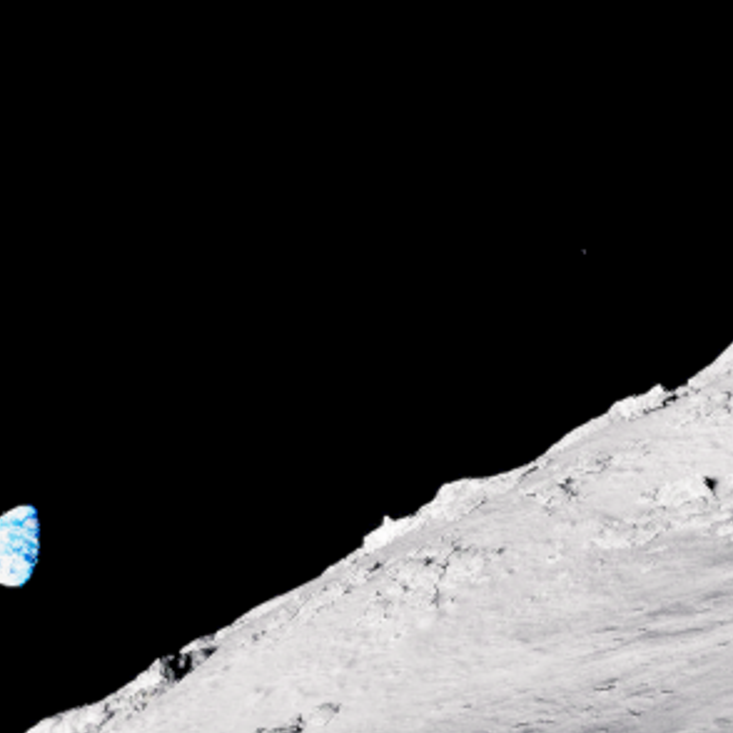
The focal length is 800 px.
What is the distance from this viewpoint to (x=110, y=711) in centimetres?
4968

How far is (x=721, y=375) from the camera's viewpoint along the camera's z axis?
59.8 metres

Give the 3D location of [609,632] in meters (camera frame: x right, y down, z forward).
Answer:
(8.80, 9.55, 27.53)

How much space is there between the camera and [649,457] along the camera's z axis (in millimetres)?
45497

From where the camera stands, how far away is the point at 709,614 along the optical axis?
2391 cm

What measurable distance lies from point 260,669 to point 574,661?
22.1m

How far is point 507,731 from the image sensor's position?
22.9m

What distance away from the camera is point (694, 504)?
116ft

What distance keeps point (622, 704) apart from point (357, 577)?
99.0 ft

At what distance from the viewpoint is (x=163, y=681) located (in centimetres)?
5072

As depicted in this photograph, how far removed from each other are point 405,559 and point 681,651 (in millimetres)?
27747

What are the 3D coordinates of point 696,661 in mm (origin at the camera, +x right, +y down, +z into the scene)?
(8951, 8014, 20324)

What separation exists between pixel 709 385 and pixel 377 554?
2805 centimetres

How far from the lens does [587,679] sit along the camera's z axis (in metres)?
23.7

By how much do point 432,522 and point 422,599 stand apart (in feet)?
59.3

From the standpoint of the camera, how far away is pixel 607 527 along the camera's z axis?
3807cm

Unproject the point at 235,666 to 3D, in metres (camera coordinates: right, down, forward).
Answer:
(-6.75, 16.82, 46.96)
